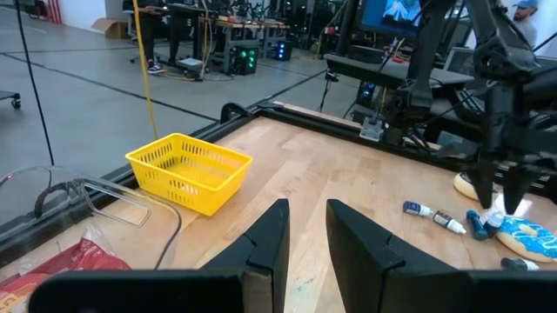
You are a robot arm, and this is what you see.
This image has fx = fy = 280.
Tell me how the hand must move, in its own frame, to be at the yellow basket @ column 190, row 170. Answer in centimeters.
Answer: Move the gripper 16.6 cm left, 12.6 cm down and 34.6 cm forward.
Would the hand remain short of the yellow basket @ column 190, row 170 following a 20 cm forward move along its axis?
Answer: yes
